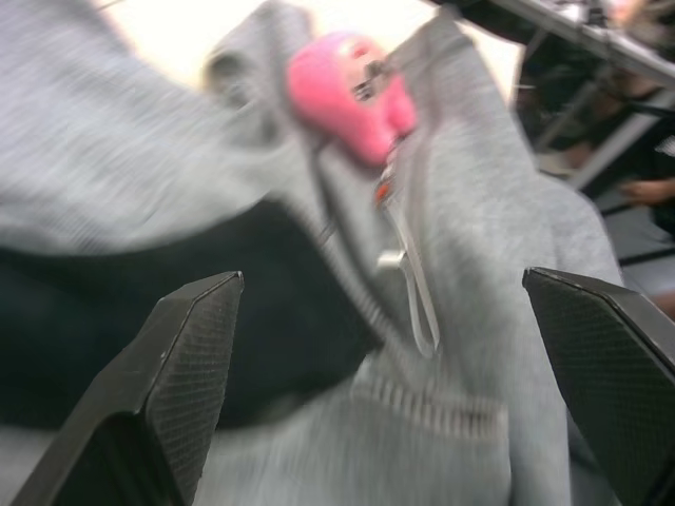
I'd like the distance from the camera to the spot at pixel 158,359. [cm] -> 6.3
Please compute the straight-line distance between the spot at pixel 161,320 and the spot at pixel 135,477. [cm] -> 2.4
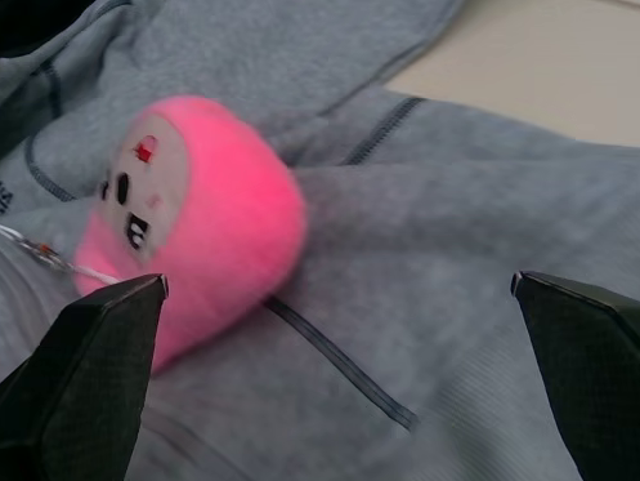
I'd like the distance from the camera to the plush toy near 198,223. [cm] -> 14.1
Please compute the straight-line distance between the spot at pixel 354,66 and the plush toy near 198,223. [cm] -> 13.1
